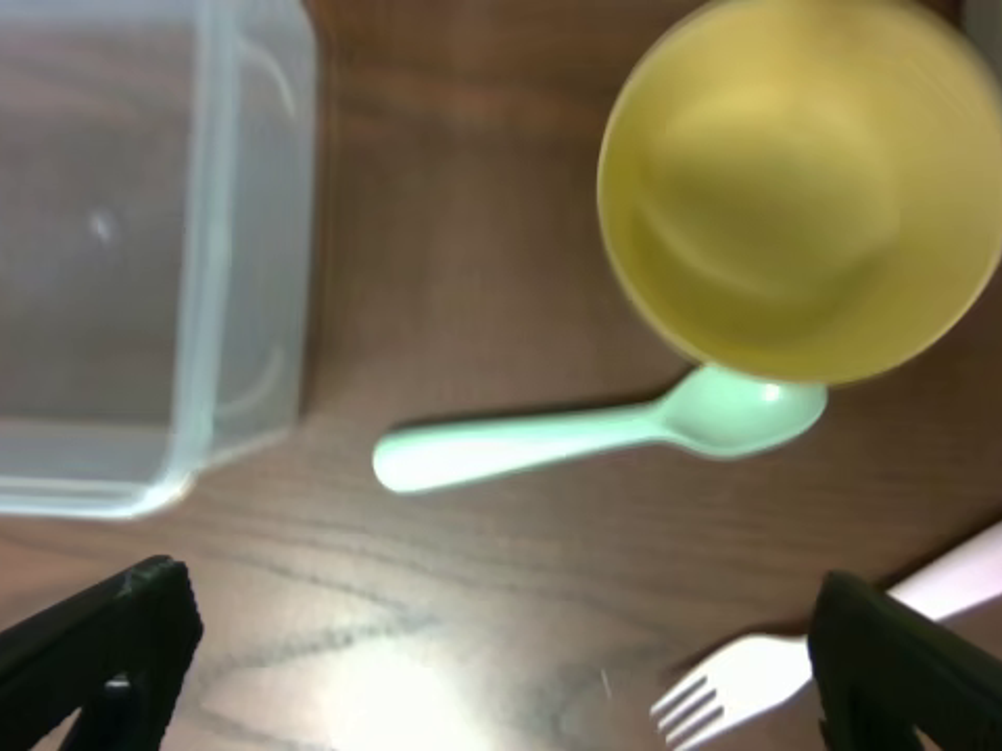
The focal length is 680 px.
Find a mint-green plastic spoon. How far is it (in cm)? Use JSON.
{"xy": [729, 416], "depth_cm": 23.6}
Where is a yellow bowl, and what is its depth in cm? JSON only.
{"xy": [806, 180], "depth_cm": 24.1}
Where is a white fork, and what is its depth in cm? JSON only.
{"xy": [756, 670], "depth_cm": 23.8}
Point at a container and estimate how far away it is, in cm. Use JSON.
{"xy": [74, 134], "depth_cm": 26.9}
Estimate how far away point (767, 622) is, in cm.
24.2
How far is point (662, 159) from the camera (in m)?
0.245
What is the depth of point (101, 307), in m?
0.267
